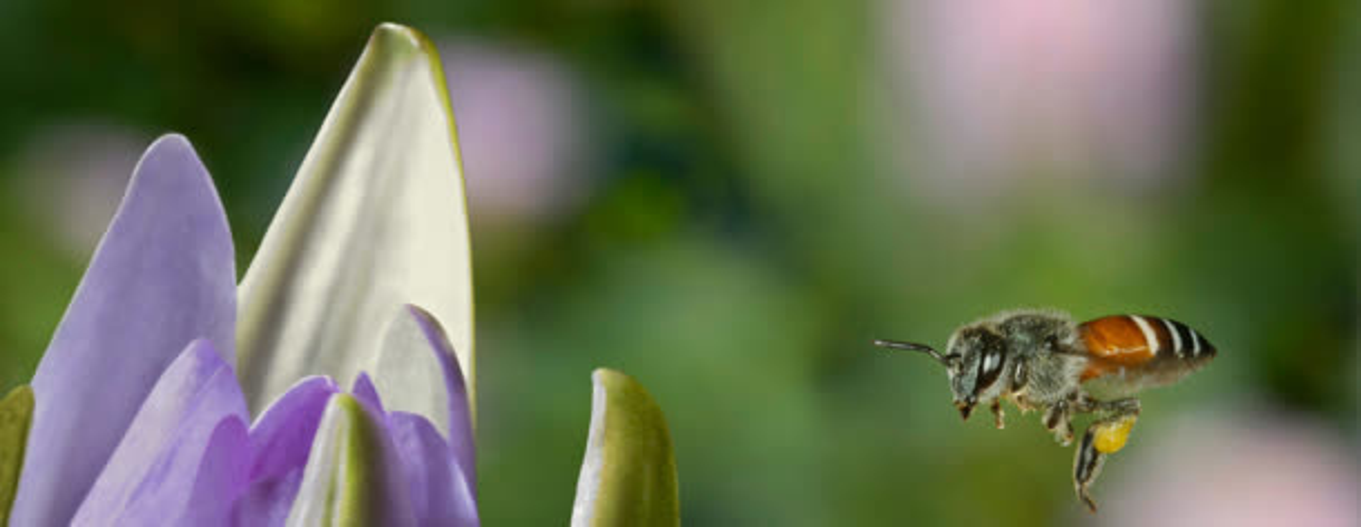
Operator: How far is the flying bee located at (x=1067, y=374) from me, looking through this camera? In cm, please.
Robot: It's 8.1cm away.
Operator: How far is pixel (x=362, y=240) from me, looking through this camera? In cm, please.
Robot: It's 6.9cm away.
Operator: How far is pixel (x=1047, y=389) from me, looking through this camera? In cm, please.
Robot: It's 8.1cm away.
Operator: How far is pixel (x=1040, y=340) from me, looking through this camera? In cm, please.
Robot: It's 8.2cm away.
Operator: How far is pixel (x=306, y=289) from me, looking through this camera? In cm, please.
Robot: It's 6.8cm away.
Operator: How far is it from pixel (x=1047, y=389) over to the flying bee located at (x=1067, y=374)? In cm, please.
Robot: Estimated: 0.1cm.
